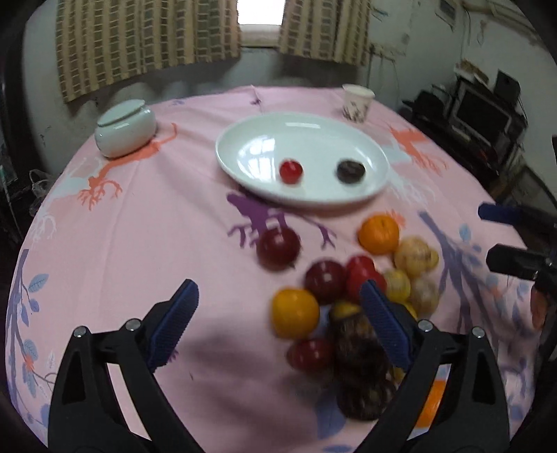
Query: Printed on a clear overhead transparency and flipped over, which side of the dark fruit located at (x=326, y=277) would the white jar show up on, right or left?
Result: right
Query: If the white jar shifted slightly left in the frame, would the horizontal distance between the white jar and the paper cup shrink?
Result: no
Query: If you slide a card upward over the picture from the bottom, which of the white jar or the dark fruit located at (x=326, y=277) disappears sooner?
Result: the dark fruit
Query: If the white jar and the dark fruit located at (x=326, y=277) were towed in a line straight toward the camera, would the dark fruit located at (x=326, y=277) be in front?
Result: yes
